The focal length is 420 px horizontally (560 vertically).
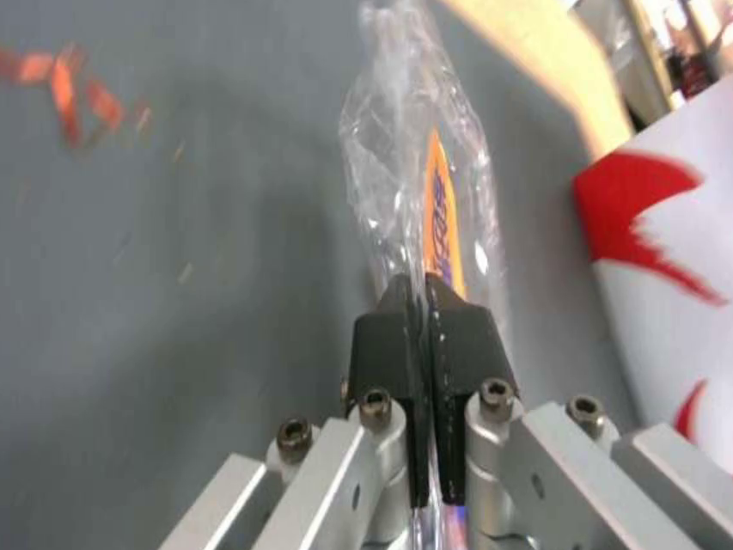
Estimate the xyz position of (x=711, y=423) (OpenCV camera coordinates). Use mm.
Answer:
(252, 81, 297)

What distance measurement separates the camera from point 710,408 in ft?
0.977

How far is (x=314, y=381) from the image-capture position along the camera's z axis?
169 millimetres

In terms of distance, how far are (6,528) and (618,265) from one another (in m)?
0.405

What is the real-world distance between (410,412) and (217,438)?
0.251 feet

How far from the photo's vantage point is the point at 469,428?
8.8 centimetres

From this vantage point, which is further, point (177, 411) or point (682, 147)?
point (682, 147)

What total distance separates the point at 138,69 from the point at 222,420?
106 mm

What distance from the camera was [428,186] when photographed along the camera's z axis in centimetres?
14.2

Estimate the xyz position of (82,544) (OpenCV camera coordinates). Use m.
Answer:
(-0.075, 0.053, 0.112)

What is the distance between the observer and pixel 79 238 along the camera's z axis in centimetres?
13.3

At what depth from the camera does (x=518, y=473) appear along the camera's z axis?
80 mm

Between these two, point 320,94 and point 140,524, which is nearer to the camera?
point 140,524

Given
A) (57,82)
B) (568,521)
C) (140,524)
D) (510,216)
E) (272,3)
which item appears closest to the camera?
(568,521)

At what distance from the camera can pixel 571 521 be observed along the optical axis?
0.067 m

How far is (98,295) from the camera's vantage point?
13.1 cm

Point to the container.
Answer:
(416, 172)

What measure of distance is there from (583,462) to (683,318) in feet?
1.058
